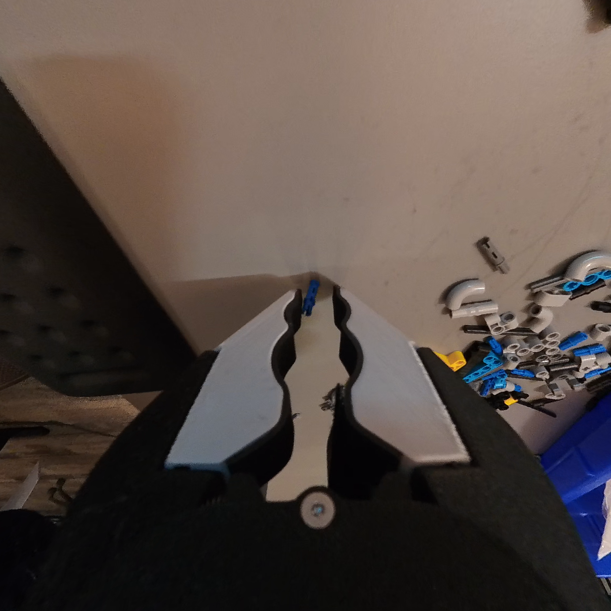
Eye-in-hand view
range delta the spot at (346, 206) minus the spot at (398, 50):
34 mm
camera-to-spot at (222, 414) distance:
73 mm
farther one between the spot at (44, 577) and the spot at (168, 55):
The spot at (168, 55)
the spot at (141, 148) camera depth:
117 mm
